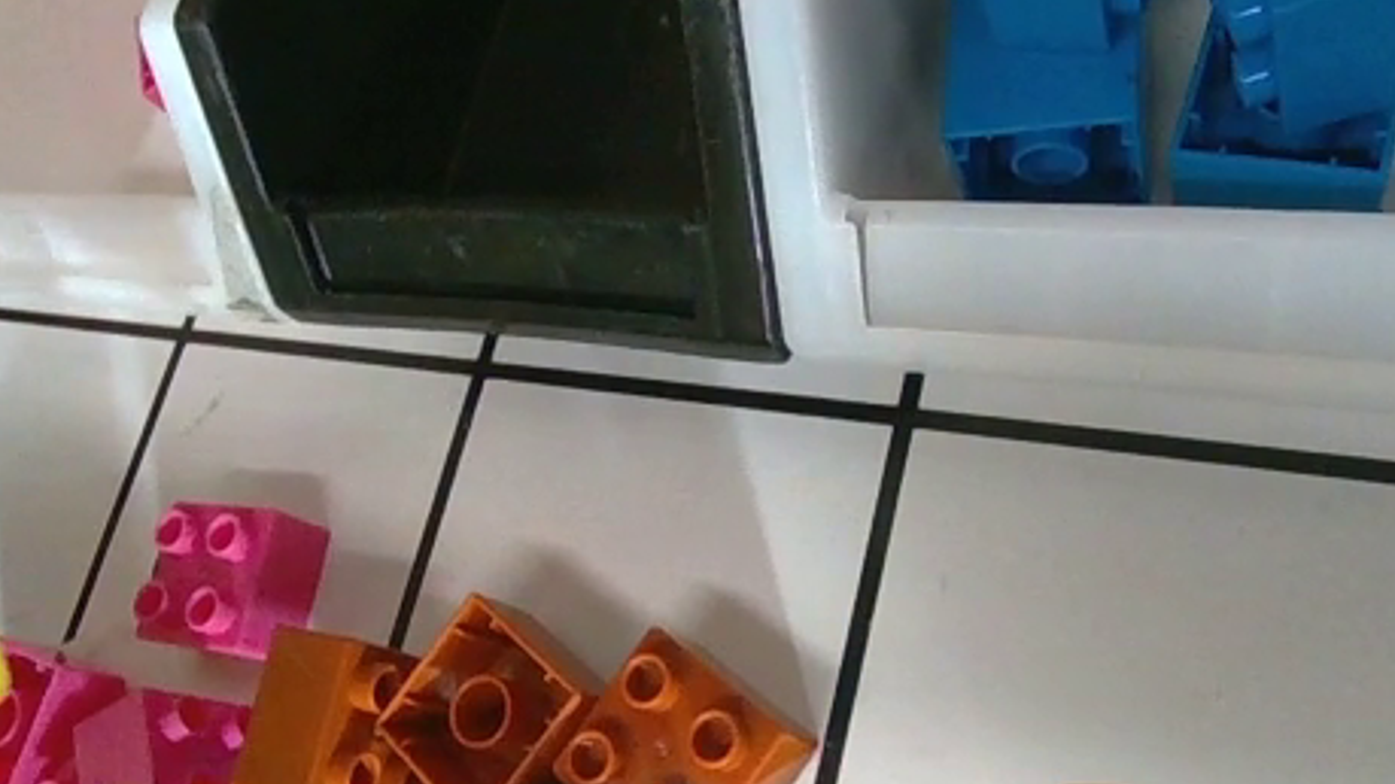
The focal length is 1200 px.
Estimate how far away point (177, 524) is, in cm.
26.6
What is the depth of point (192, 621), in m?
0.251
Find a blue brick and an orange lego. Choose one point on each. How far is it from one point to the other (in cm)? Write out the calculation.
Blue brick: pixel (1037, 123), depth ≈ 19.4 cm
Orange lego: pixel (682, 755), depth ≈ 20.1 cm
Gap in the image plane ≈ 11.9 cm
Depth gap = 20.1 − 19.4 = 0.7 cm
Straight-line distance = √(gap in the image plane² + depth gap²) = √(11.9² + 0.7²) = 11.9 cm
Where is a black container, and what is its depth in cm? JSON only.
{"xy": [457, 16], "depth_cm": 28.9}
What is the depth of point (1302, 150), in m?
0.194
